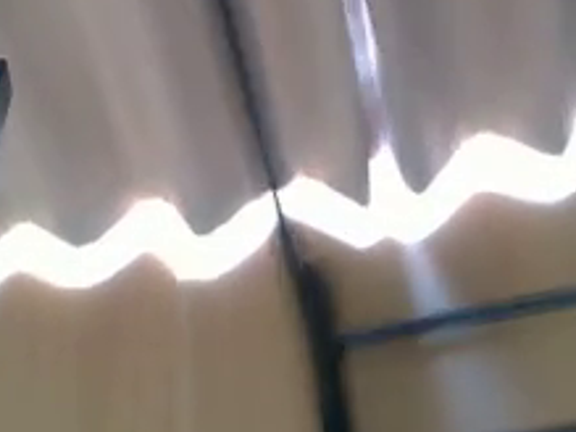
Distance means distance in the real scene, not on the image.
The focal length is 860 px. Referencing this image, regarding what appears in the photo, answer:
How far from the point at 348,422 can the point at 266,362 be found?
0.391 ft

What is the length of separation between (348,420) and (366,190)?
0.842 feet

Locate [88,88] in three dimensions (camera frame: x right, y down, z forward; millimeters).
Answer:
(-206, -132, 860)

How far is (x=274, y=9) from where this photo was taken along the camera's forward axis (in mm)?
820

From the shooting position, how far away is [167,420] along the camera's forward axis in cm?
95.6

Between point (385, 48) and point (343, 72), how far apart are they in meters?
0.05

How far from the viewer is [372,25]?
32.68 inches

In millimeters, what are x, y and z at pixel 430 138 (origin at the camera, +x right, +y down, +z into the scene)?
(154, -88, 946)

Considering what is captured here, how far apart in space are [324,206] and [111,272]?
0.28 metres

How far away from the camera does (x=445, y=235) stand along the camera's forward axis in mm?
1036

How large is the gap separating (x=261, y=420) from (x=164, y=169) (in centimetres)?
28.8

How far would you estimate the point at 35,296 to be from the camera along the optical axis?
3.576ft

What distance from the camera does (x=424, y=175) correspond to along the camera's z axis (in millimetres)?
989

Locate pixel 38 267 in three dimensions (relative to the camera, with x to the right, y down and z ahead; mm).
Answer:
(-311, 61, 1062)

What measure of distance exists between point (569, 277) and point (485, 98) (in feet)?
0.74

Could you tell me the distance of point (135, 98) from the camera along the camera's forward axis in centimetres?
87.5

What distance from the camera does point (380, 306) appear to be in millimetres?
995

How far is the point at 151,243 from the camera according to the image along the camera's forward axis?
1.04 meters
